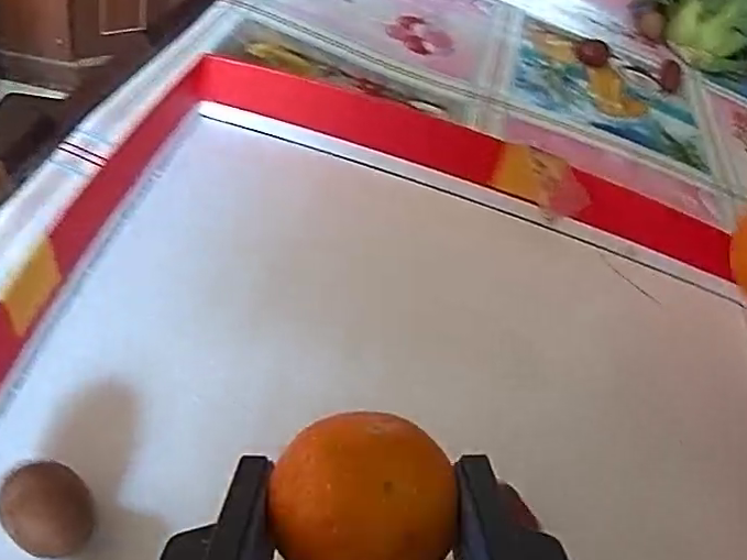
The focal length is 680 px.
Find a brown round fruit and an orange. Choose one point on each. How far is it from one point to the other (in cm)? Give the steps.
Brown round fruit: pixel (45, 507), depth ≈ 13.4 cm
Orange: pixel (363, 497), depth ≈ 9.9 cm
Difference across the image ≈ 7.2 cm
Depth difference = 13.4 - 9.9 = 3.5 cm
Straight-line distance = √(difference across the image² + depth difference²) = √(7.2² + 3.5²) = 8.0 cm
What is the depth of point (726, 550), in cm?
18.6
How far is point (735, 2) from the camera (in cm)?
40.5
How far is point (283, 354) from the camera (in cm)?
20.1
